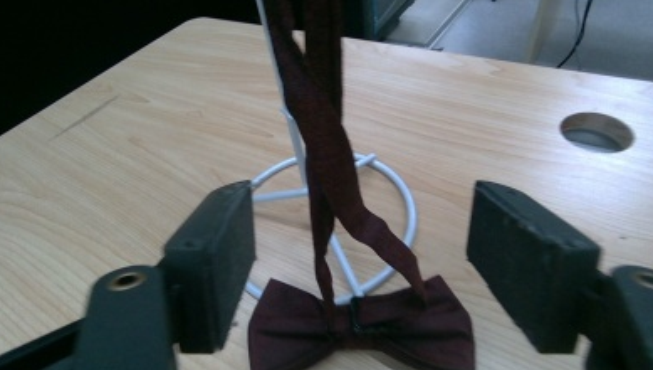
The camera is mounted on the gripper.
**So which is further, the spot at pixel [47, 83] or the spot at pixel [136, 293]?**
The spot at pixel [47, 83] is deeper.

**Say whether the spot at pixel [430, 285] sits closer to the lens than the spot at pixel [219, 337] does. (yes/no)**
No.

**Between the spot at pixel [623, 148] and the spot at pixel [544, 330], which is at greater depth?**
The spot at pixel [623, 148] lies farther out.

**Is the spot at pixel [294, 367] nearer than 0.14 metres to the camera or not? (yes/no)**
No.

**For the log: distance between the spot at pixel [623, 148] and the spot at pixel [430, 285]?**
~0.192 metres

